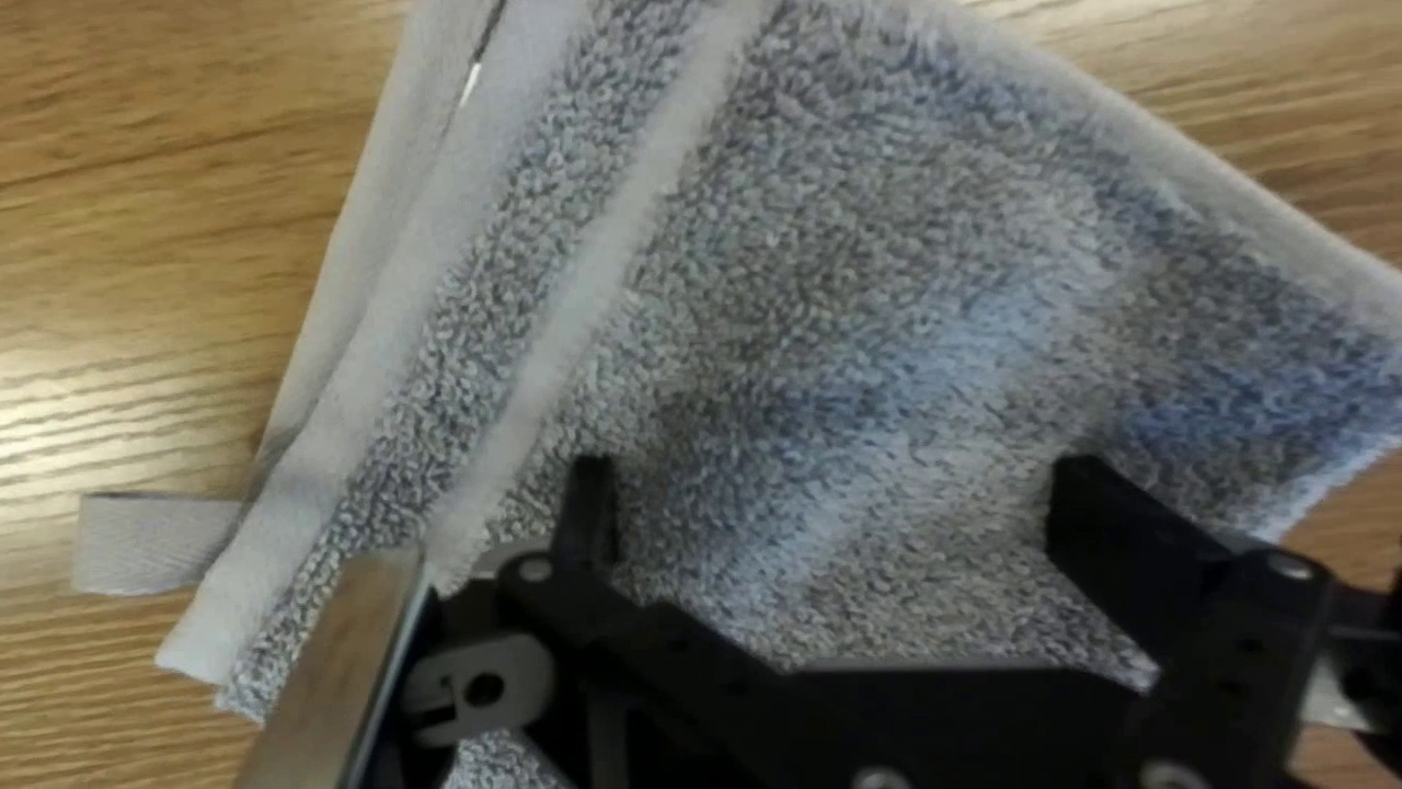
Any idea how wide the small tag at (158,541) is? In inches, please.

roughly 0.9in

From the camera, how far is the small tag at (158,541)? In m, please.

roughly 0.171m

